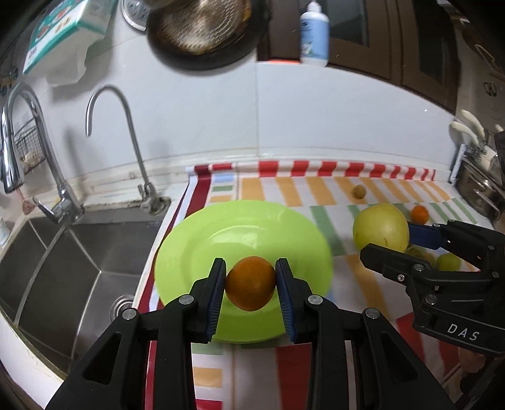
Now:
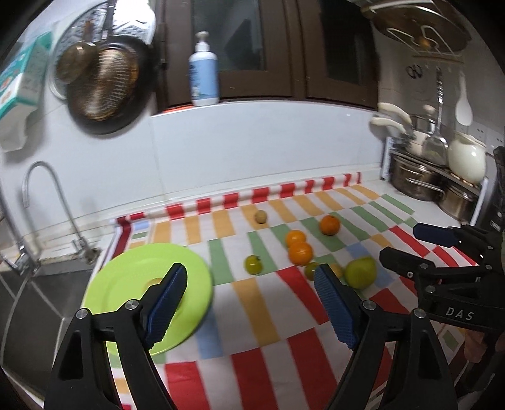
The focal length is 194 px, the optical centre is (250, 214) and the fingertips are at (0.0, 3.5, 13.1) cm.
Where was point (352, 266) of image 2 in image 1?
[444, 260]
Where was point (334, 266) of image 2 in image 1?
[428, 256]
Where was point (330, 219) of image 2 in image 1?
[422, 209]
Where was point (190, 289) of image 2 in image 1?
[307, 258]
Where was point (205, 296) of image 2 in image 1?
[326, 267]
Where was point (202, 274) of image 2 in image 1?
[318, 241]
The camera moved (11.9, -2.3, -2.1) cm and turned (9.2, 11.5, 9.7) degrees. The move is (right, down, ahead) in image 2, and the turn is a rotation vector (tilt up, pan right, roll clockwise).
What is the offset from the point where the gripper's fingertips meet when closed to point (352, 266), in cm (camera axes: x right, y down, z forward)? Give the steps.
Match in image 1: (444, 260)
Lens distortion: too large to triangulate
Depth ≈ 23.6 cm
Right of the camera ≈ 14.2 cm
Down from the camera ≈ 7.3 cm
Offset = (right, down, depth) - fingertips = (14.2, 7.3, 23.6) - (0.0, 3.5, 13.1) = (14.2, 3.8, 10.5) cm
Between the fingers? no
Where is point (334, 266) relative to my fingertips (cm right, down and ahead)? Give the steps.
Match in image 1: (428, 256)
Lens distortion: too large to triangulate
Depth ≈ 25.8 cm
Right of the camera ≈ 12.3 cm
Down from the camera ≈ 7.6 cm
Offset = (right, down, depth) - fingertips = (12.3, 7.6, 25.8) - (0.0, 3.5, 13.1) = (12.3, 4.1, 12.7) cm
Between the fingers? no
